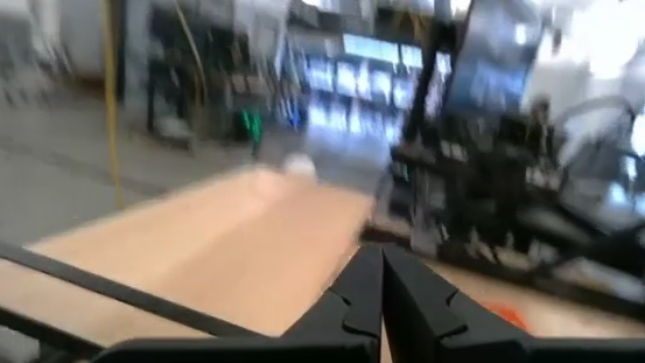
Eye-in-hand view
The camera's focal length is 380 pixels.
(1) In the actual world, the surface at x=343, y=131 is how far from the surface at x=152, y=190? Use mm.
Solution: 2074 mm
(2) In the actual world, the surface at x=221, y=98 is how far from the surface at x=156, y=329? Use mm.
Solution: 4107 mm
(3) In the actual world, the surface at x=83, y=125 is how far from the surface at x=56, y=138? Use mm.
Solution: 531 mm
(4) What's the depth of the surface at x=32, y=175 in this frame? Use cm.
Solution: 262.4 cm
